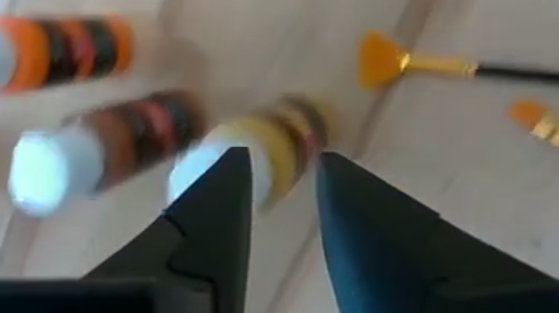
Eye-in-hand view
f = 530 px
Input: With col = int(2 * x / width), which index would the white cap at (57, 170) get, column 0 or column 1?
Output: column 0
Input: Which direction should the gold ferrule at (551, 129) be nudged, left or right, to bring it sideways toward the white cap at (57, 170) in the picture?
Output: left
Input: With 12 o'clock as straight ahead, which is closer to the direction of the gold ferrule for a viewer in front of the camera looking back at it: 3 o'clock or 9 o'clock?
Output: 9 o'clock
